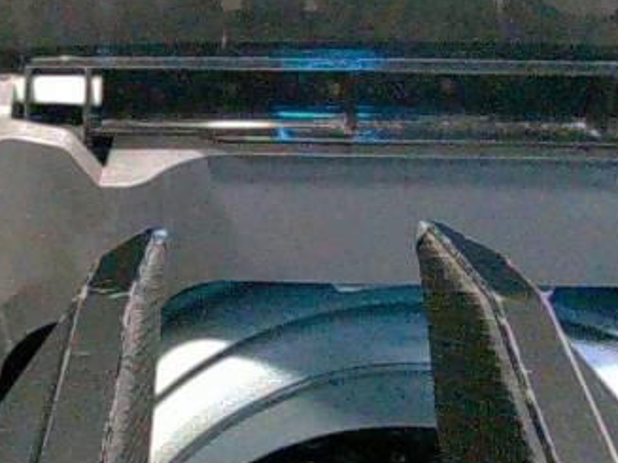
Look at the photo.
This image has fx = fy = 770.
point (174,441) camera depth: 37.8 centimeters
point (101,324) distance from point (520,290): 4.7 centimeters
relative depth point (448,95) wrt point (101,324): 21.3 centimeters
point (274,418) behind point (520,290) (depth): 31.8 centimeters
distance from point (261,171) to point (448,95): 7.7 centimeters
